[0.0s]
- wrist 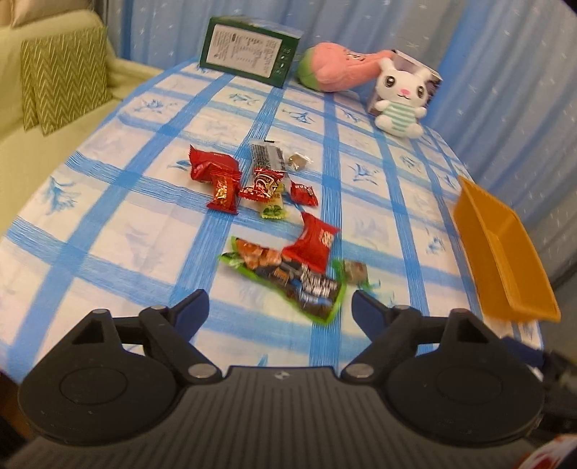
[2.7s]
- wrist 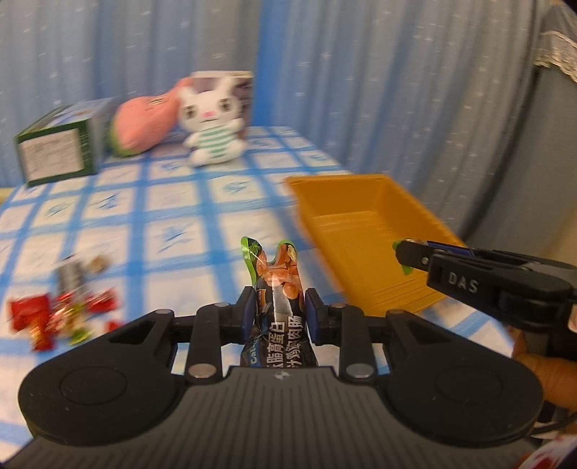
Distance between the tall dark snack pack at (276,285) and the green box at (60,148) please 56.9 centimetres
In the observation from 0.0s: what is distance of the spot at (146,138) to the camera 31.5 centimetres
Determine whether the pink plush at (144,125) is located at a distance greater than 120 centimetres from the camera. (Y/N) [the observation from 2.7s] N
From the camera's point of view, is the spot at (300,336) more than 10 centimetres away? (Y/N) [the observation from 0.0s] Y
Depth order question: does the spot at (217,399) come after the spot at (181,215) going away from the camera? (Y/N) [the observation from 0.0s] N
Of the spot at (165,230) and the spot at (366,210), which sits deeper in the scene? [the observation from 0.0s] the spot at (366,210)
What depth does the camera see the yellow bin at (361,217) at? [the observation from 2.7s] 47.6 centimetres
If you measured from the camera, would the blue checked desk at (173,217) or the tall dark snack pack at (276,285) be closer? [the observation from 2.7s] the tall dark snack pack
